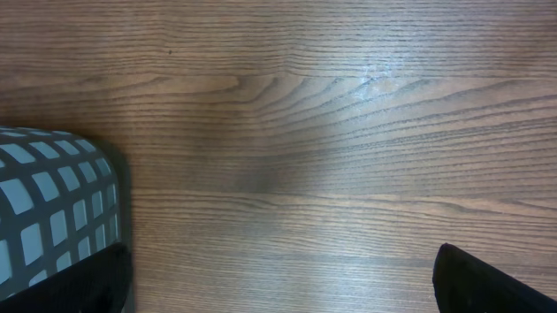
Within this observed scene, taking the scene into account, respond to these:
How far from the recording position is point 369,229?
311 millimetres

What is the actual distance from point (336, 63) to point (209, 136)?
150mm

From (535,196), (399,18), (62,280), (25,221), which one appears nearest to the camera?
(62,280)

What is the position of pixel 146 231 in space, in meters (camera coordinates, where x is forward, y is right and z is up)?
(0.334, -0.155, -0.087)

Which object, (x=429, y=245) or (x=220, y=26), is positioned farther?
(x=429, y=245)

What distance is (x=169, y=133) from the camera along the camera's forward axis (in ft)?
1.01

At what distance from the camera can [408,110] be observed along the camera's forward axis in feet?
0.93

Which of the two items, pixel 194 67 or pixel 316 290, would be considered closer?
pixel 194 67

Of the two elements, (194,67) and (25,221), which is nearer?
(25,221)

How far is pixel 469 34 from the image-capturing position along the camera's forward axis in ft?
0.87

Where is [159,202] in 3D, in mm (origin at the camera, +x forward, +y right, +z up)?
(325, -135, -52)

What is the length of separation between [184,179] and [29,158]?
0.461ft

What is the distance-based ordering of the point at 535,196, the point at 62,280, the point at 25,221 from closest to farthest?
1. the point at 62,280
2. the point at 25,221
3. the point at 535,196

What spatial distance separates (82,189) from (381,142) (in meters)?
0.27

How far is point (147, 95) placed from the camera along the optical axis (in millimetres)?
302

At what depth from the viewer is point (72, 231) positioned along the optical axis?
0.705ft

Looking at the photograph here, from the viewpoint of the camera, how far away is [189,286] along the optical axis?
1.130 ft

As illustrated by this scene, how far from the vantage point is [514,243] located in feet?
0.99

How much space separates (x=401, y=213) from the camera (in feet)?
1.00

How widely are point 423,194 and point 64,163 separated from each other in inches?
12.95

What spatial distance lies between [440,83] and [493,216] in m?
0.15

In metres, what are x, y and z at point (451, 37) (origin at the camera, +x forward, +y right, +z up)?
(0.267, 0.162, 0.111)

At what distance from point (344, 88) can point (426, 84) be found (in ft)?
0.26
